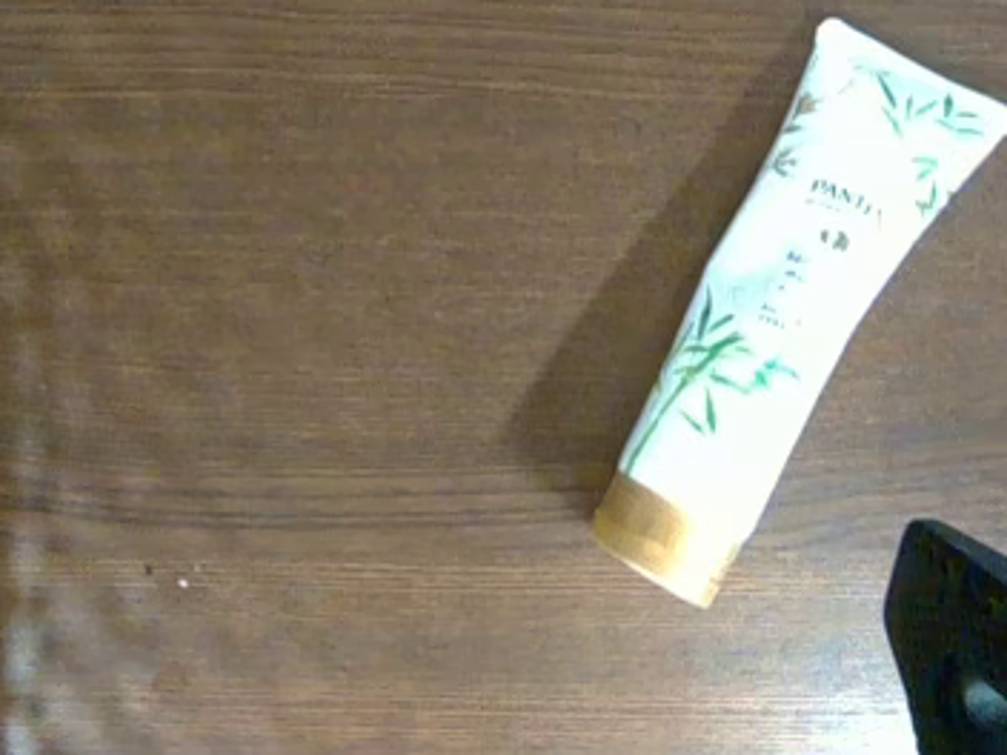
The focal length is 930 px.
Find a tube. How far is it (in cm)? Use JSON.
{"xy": [888, 132], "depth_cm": 33.4}
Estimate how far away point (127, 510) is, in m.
0.351
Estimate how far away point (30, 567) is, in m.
0.350
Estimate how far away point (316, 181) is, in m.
0.355
